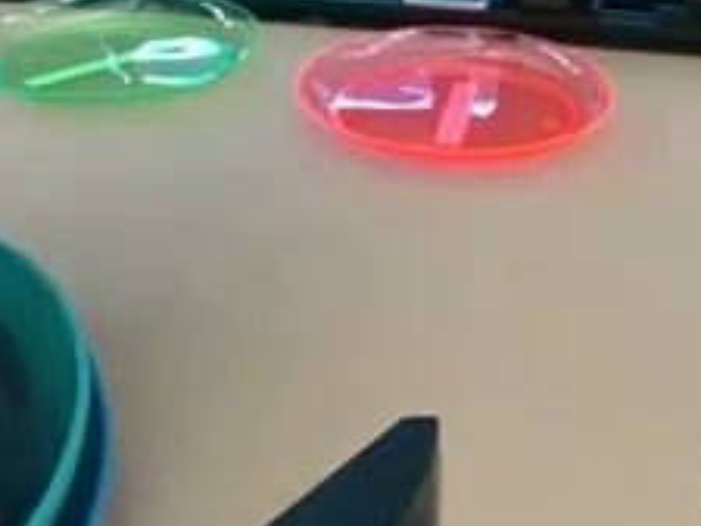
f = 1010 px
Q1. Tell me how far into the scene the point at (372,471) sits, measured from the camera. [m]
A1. Approximately 0.089 meters

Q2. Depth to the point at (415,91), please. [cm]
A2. Approximately 51.1 centimeters

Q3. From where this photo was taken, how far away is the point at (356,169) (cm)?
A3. Approximately 45.1 centimeters

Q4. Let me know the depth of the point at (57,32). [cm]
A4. Approximately 58.2 centimeters

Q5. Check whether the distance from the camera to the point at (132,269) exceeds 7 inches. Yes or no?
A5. Yes

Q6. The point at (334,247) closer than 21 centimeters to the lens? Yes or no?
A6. No

